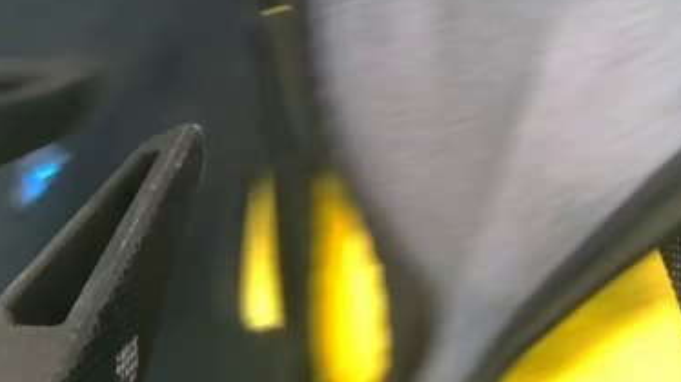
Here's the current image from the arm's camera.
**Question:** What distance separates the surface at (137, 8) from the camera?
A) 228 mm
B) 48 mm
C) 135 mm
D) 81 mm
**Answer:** A

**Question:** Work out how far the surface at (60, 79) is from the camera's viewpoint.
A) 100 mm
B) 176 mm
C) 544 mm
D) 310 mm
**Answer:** A

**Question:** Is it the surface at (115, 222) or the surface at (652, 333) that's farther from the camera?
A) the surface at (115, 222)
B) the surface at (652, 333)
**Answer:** B

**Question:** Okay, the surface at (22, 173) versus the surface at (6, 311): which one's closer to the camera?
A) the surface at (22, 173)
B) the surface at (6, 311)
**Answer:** B

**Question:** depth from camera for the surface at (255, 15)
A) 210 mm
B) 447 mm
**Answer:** A

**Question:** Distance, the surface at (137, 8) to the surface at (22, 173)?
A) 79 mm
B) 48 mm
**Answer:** A

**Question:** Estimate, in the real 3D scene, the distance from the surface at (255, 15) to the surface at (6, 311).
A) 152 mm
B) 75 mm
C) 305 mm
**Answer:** A

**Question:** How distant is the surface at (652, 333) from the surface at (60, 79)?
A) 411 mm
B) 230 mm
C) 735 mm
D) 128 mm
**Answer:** D

